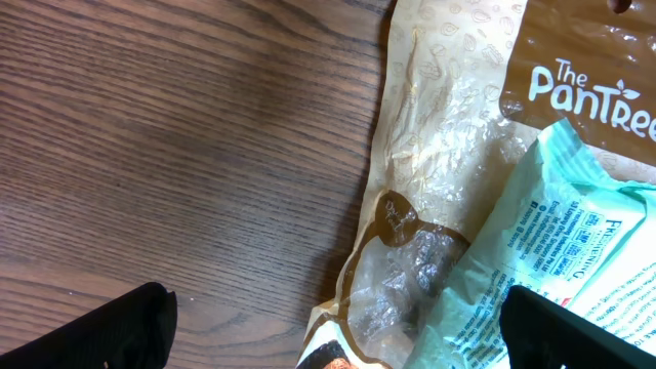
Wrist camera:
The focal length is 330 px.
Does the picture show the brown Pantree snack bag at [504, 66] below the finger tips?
No.
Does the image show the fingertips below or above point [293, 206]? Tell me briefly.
The fingertips appear below point [293, 206] in the image.
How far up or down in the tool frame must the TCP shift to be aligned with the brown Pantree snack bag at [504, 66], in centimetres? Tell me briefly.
You'd move 5.9 cm up.
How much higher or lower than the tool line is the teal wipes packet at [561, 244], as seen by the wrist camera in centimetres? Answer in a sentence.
Measured in the wrist cam image, the teal wipes packet at [561, 244]'s vertical distance from the end effector's aim line is 1.6 cm up.
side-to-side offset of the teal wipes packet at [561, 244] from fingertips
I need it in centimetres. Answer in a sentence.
The side offset from the fingertips to the teal wipes packet at [561, 244] works out to 6.6 cm to the right.
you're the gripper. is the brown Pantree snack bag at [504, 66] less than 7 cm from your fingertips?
No.
